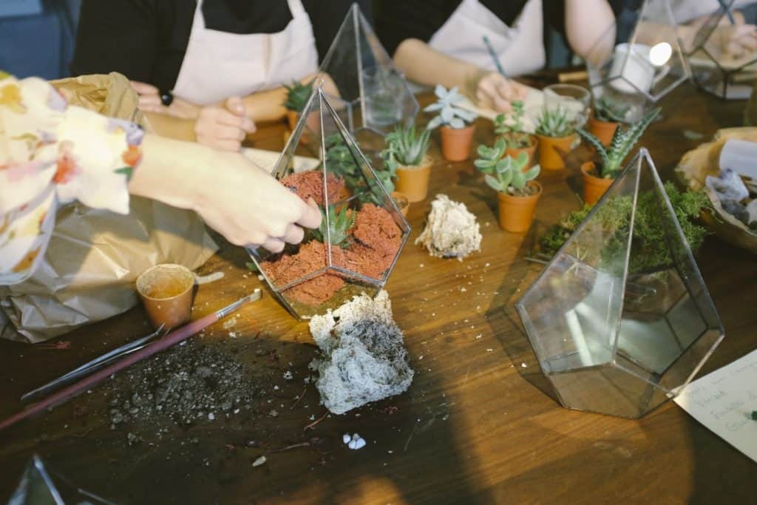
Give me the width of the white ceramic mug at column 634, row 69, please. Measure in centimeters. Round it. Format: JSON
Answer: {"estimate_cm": 7}
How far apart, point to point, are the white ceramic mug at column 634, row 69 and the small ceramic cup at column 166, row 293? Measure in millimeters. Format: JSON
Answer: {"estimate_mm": 696}
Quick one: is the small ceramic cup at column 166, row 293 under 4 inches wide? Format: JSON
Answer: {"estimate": true}
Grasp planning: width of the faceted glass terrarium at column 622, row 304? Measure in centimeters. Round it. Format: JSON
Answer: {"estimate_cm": 17}
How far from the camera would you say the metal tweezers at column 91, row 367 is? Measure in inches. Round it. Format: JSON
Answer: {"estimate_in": 29}
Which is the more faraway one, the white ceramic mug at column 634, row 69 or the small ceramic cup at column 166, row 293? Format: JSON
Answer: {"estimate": "white ceramic mug"}
